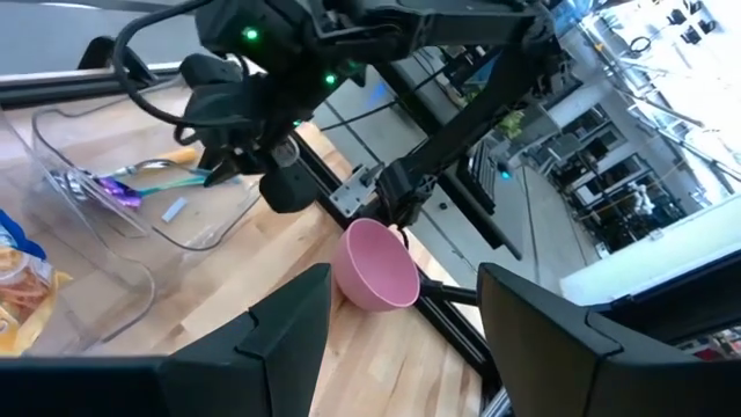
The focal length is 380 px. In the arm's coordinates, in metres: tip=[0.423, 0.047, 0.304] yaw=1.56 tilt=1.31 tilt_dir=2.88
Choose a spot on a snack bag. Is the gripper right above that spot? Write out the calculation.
Snack bag: pixel (31, 282)
Going straight down, the gripper lands: below the image
Gap right in the image: about -0.101 m
Gap up in the image: about 0.086 m
Image right, in the arm's axes = (cos(yaw), sin(yaw)) = (cos(1.56), sin(1.56)) = (0.011, 1.000)
Image up, in the arm's axes = (-sin(yaw), cos(yaw)) = (-1.000, 0.011)
Move = gap right * image right + gap up * image up = -0.101 * (0.011, 1.000) + 0.086 * (-1.000, 0.011) = (-0.087, -0.100) m
Target = tip + move = (0.423, 0.047) + (-0.087, -0.100) = (0.336, -0.053) m
Distance to move = sqrt((-0.087)^2 + (-0.100)^2) = 0.133 m
Lined up (within 0.02 m)? 0.133 >= 0.02, so no
